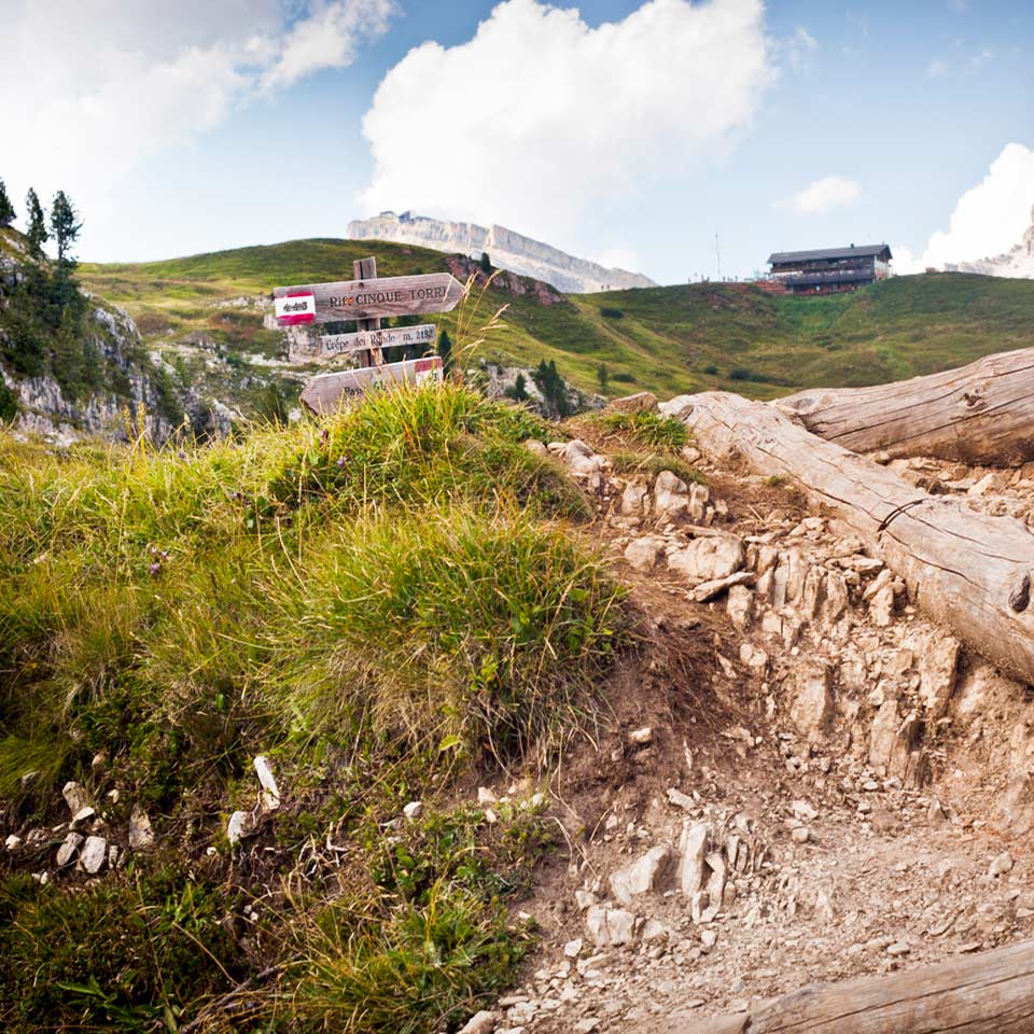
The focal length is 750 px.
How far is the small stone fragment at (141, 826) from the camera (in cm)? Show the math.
Edge pixels: (139, 808), (139, 850)
True size ≈ 24.8 cm
Apparent size = 850 − 808 = 42 px
Distance from the camera = focal length × true size ÷ apparent size = 750 × 24.8 ÷ 42 = 442.9 cm
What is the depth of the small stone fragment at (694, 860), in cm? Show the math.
Edge pixels: (697, 821), (689, 898)
True size ≈ 39.7 cm
Apparent size = √((697 − 689)² + (898 − 821)²) = 77 px
Distance from the camera = focal length × true size ÷ apparent size = 750 × 39.7 ÷ 77 = 386.7 cm
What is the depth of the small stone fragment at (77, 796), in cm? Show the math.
Edge pixels: (69, 781), (82, 810)
True size ≈ 19.8 cm
Apparent size = √((82 − 69)² + (810 − 781)²) = 32 px
Distance from the camera = focal length × true size ÷ apparent size = 750 × 19.8 ÷ 32 = 464.1 cm
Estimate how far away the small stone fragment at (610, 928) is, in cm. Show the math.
Edge pixels: (585, 926), (635, 926)
True size ≈ 24.0 cm
Apparent size = 635 − 585 = 50 px
Distance from the camera = focal length × true size ÷ apparent size = 750 × 24.0 ÷ 50 = 360.0 cm
